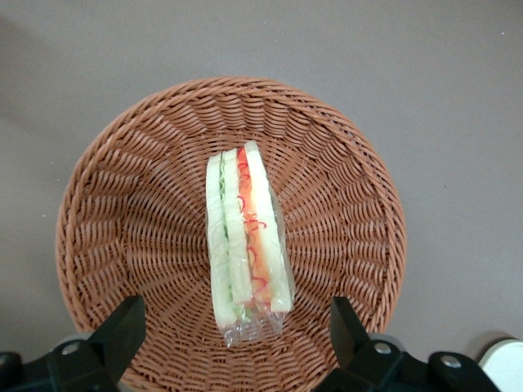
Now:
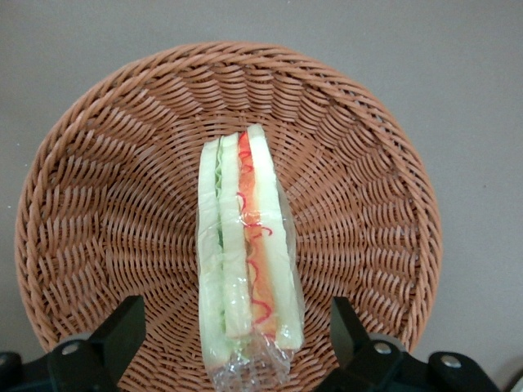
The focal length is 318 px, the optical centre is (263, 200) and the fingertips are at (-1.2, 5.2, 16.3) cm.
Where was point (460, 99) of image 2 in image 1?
[421, 114]
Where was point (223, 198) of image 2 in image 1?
[226, 200]
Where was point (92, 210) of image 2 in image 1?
[116, 216]
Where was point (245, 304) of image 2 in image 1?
[247, 278]
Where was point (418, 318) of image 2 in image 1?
[390, 296]
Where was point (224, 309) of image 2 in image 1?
[230, 284]
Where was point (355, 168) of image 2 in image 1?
[335, 174]
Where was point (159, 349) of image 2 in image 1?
[173, 334]
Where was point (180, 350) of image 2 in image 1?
[191, 335]
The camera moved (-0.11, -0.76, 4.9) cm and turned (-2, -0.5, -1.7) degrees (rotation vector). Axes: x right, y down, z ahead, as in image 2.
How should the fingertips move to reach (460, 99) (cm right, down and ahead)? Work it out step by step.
Match in image 1: (421, 114)
Lens distortion: small
Corrected for the turn = (421, 114) rotated by (2, 0.5, 1.7) degrees = (429, 106)
Disparity in x = 429 - 460 = -31 px
Pixels from centre = 429 - 263 = 166 px
Depth = (focal length * move right - pixels from centre * move ahead) / disparity = (318 * (-0.11) - 166 * 4.9) / (-31) = (-34.98 - 813.4) / (-31) = -848.38 / (-31) = 27.4 cm
Right of the camera ≈ 17.1 cm
Down from the camera ≈ -8.8 cm
Offset = (right, down, depth) - fingertips = (17.1, -8.8, 27.4) - (-1.2, 5.2, 16.3) = (18.3, -14.0, 11.1) cm
Between the fingers? no
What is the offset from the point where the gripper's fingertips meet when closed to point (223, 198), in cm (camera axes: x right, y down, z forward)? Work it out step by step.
Match in image 1: (226, 200)
Lens distortion: small
Corrected for the turn = (226, 200) rotated by (2, 0.5, 1.7) degrees = (229, 188)
Disparity in y = 188 - 198 = -10 px
Pixels from centre = 188 - 200 = -12 px
Depth = (focal length * move down - pixels from centre * move ahead) / disparity = (318 * (-0.76) - (-12) * 4.9) / (-10) = (-241.68 - (-58.8)) / (-10) = -182.88 / (-10) = 18.3 cm
Right of the camera = (x - centre x) * depth / focal length = (223 - 263) * 18.3 / 318 = -2.3 cm
Down from the camera = (y - centre y) * depth / focal length = (198 - 200) * 18.3 / 318 = -0.1 cm
Offset = (right, down, depth) - fingertips = (-2.3, -0.1, 18.3) - (-1.2, 5.2, 16.3) = (-1.1, -5.3, 2.0) cm
Between the fingers? no
